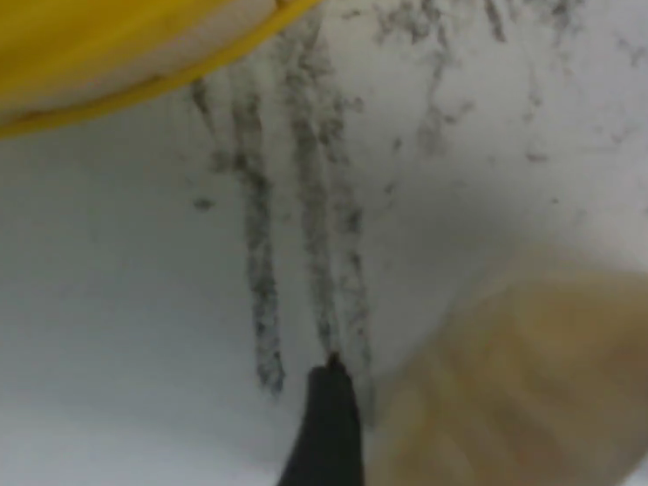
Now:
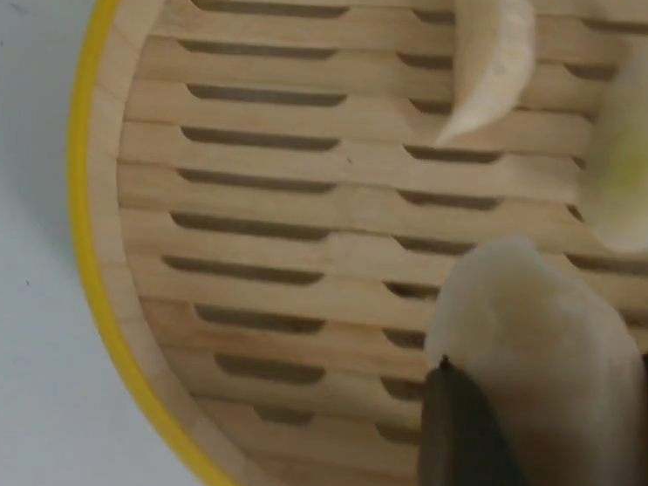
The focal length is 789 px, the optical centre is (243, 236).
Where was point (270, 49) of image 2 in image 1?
out of view
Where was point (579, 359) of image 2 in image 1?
moved
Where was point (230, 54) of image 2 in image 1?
out of view
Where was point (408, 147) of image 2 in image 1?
out of view
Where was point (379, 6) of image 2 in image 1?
out of view
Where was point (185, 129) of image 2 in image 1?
out of view
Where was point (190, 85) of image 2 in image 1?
out of view
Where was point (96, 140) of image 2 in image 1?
out of view
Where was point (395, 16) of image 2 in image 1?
out of view
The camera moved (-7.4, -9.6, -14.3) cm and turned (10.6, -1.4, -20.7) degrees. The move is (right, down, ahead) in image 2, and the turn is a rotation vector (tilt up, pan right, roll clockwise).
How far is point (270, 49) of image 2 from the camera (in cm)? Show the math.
Match in image 1: out of view, so can't triangulate
Depth by eye ~ 25.6 cm
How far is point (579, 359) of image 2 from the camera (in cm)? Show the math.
Match in image 1: it moved, so can't triangulate
Depth by eye ~ 10.4 cm
